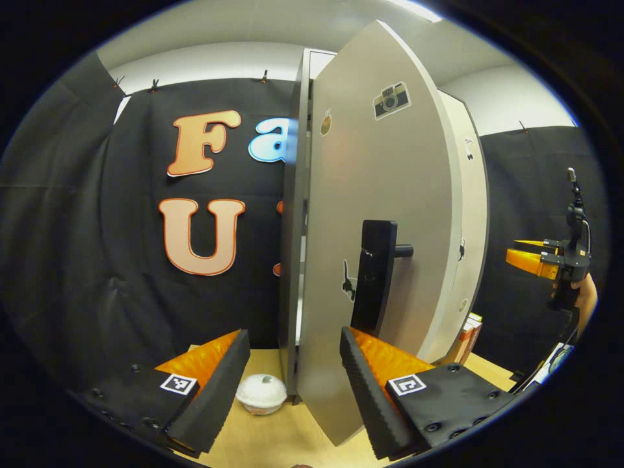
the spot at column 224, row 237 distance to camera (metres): 0.706
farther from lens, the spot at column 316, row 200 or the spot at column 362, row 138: spot at column 316, row 200
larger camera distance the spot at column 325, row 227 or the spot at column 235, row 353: spot at column 325, row 227
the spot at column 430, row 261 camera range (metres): 0.122
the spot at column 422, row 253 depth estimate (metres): 0.130
